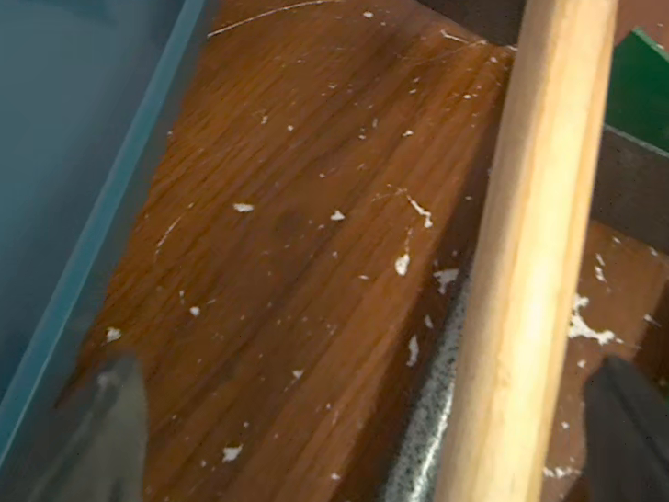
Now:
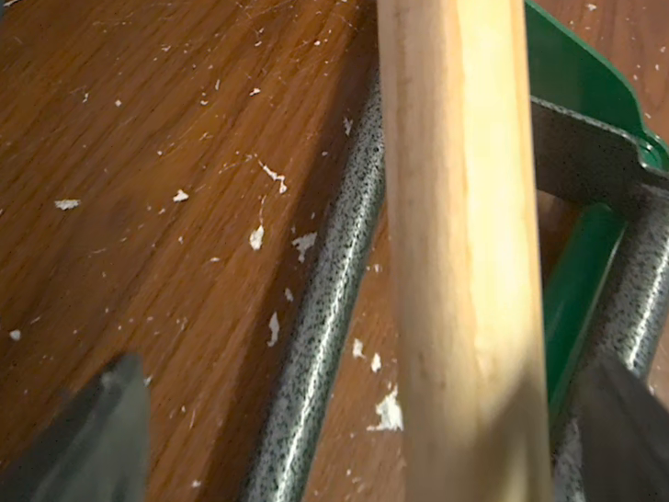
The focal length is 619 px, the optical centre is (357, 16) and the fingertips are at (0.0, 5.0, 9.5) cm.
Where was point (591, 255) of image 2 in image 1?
out of view
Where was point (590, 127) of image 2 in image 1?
out of view
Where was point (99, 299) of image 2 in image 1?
[264, 294]
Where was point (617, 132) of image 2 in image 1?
out of view
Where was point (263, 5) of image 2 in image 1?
[419, 58]
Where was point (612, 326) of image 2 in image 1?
out of view
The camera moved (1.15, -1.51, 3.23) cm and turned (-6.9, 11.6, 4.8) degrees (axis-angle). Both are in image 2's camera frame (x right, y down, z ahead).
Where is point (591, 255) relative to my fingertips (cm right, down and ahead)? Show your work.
In image 1: out of view, so can't triangulate
Estimated depth ~ 25.0 cm
Right of the camera ~ 9.4 cm
Down from the camera ~ 8.9 cm
Offset = (right, down, depth) - fingertips = (9.4, 8.9, 25.0) - (0.0, 5.0, 9.5) = (9.4, 3.9, 15.5) cm
If I closed now, would that point be between the fingertips? no
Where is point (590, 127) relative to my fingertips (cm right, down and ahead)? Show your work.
In image 1: out of view, so can't triangulate
Estimated depth ~ 22.4 cm
Right of the camera ~ 8.4 cm
Down from the camera ~ 3.7 cm
Offset = (right, down, depth) - fingertips = (8.4, 3.7, 22.4) - (0.0, 5.0, 9.5) = (8.4, -1.3, 12.9) cm
If I closed now, would that point be between the fingertips? no
